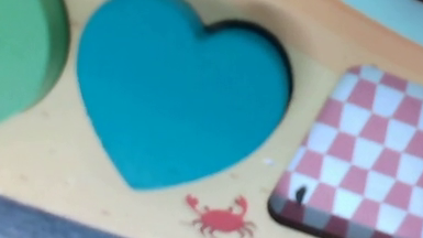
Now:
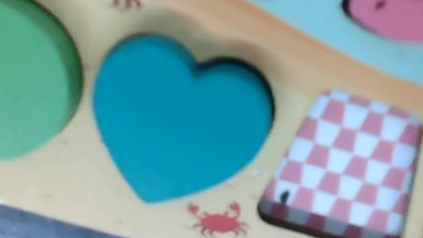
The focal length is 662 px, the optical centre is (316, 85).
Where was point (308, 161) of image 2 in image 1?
[329, 152]
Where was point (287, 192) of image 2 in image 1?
[303, 188]
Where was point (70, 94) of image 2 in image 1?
[52, 55]
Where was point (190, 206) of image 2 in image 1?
[188, 198]
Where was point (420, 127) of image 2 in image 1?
out of view
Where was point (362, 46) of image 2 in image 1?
[400, 15]
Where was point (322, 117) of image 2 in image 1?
[349, 99]
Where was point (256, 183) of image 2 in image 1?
[267, 175]
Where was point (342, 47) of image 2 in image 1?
[377, 15]
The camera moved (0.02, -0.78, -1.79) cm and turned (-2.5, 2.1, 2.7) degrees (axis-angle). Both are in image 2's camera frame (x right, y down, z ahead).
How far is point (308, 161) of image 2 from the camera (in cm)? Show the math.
Same point in image 1: (329, 152)
Lens distortion: small
Without the rotation = (329, 152) rotated by (2.5, -2.1, -2.7) degrees = (307, 123)
Parallax in y = 123 − 161 = -38 px
Pixels from centre = 123 − 85 = 38 px
Depth = (focal length × move down − pixels from centre × move ahead) / parallax = (662 × (-0.78) − 38 × (-1.79)) / (-38) = (-516.36 − (-68.02)) / (-38) = -448.34 / (-38) = 11.8 cm
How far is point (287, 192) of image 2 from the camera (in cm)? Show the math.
Same point in image 1: (303, 188)
Lens distortion: small
Without the rotation = (303, 188) rotated by (2.5, -2.1, -2.7) degrees = (283, 160)
Parallax in y = 160 − 192 = -32 px
Pixels from centre = 160 − 85 = 75 px
Depth = (focal length × move down − pixels from centre × move ahead) / parallax = (662 × (-0.78) − 75 × (-1.79)) / (-32) = (-516.36 − (-134.25)) / (-32) = -382.11 / (-32) = 11.9 cm
